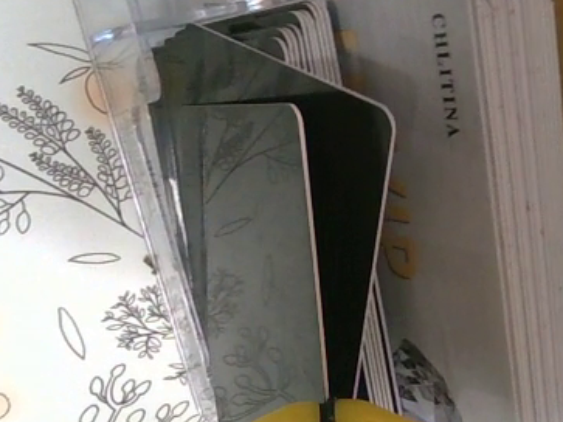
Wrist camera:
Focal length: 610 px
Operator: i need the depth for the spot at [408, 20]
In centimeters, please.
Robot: 8.7 cm
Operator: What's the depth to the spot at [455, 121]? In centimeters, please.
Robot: 8.7 cm
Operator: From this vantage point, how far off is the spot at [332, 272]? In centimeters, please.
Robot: 8.7 cm
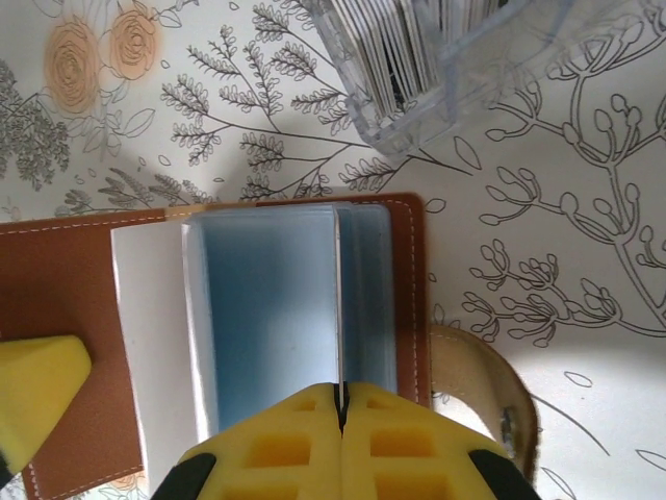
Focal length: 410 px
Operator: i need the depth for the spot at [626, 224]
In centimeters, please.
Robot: 10.0 cm
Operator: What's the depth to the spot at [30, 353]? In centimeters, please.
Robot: 12.3 cm
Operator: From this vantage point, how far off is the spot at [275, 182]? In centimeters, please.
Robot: 14.4 cm
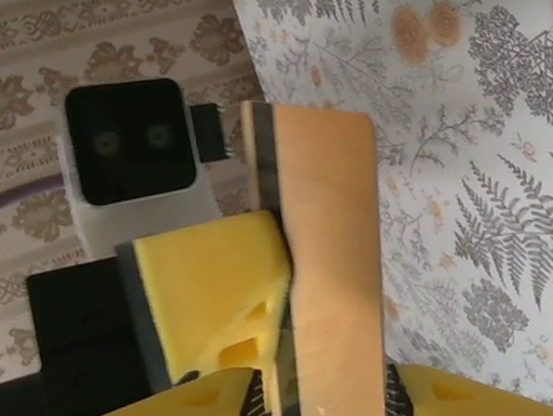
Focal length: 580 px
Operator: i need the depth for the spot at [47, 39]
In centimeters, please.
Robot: 69.5 cm
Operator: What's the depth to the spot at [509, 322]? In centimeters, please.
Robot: 38.8 cm
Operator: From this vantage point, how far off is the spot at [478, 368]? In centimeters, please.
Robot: 45.5 cm
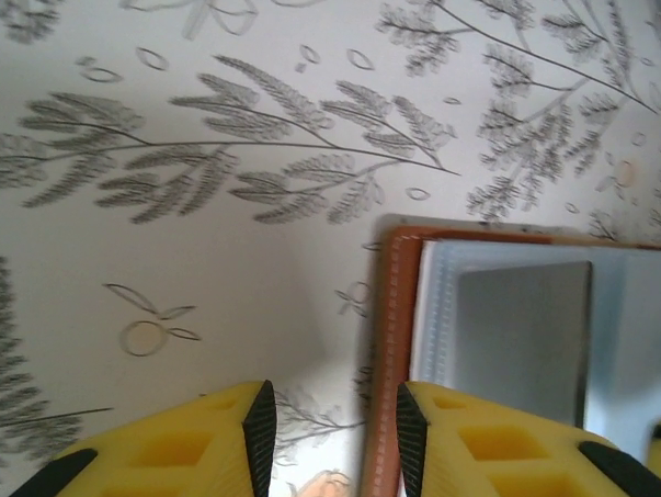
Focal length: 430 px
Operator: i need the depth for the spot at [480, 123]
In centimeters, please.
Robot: 12.1 cm
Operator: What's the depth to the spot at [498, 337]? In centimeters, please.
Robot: 12.2 cm
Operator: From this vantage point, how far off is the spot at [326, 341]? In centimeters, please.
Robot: 10.9 cm
